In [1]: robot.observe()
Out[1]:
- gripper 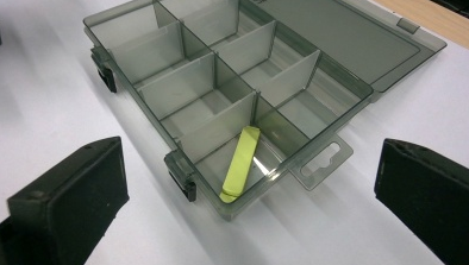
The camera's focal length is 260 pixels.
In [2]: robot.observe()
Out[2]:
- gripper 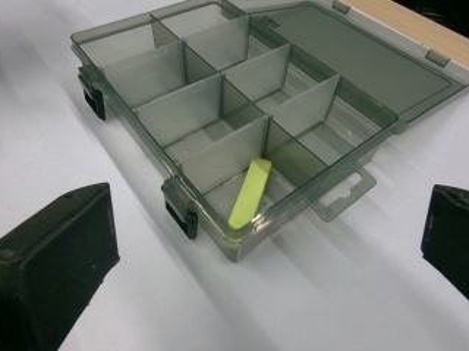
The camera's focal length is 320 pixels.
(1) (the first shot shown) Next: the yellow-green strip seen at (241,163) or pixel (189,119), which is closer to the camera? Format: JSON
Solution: {"estimate": "yellow-green strip seen at (241,163)"}
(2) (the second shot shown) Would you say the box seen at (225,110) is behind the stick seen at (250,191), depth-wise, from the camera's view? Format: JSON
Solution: {"estimate": true}
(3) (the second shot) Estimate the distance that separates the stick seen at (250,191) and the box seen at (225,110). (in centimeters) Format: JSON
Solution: {"estimate_cm": 7.1}
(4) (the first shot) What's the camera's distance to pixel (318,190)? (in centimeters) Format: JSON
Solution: {"estimate_cm": 18.1}
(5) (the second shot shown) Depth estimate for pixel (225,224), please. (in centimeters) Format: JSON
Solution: {"estimate_cm": 14.4}
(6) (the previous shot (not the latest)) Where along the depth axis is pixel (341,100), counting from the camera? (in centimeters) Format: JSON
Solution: {"estimate_cm": 20.5}
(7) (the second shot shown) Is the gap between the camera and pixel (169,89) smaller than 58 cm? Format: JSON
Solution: {"estimate": true}
